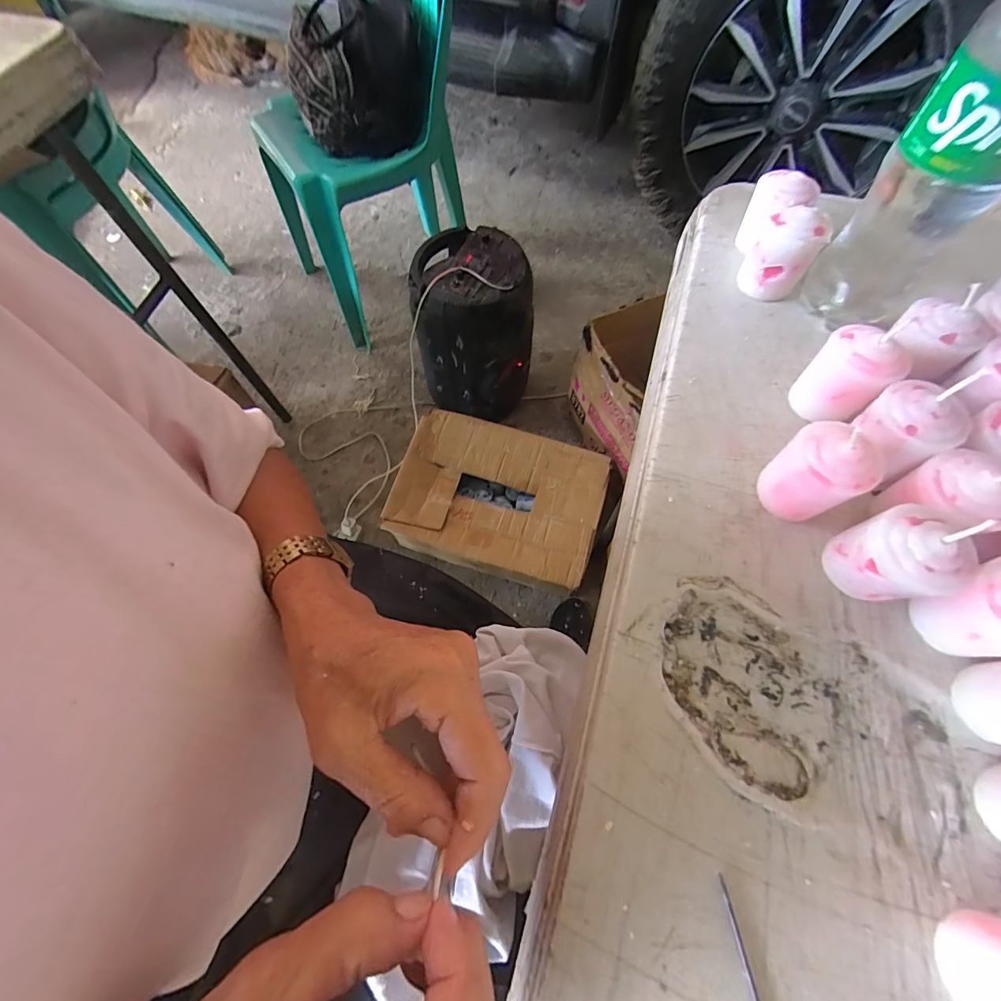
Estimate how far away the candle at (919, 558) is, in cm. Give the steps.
Endpoints: (828, 542), (992, 529)
Real size ~ 7.3 cm
Size in pixels = sqrt((992 - 828)**2 + (542 - 529)**2) = 165 px
Focal length ~ 440 px
Distance from the camera = focal length * real size / size in pixels = 440 * 7.3 / 165 = 19.5 cm
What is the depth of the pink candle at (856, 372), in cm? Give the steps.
Endpoints: (792, 410), (889, 334)
Real size ~ 6.6 cm
Size in pixels = sqrt((889 - 792)**2 + (410 - 334)**2) = 123 px
Distance from the camera = focal length * real size / size in pixels = 440 * 6.6 / 123 = 23.6 cm
